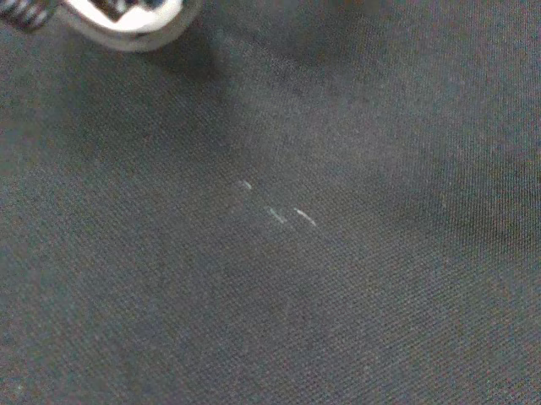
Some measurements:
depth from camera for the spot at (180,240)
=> approx. 0.106m
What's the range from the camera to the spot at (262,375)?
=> approx. 0.099m
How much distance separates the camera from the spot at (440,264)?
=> approx. 0.115m
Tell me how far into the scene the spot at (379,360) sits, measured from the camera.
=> approx. 0.105m
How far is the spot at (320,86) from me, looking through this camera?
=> approx. 0.127m
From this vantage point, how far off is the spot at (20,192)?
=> approx. 0.103m
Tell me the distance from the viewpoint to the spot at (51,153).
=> approx. 0.107m
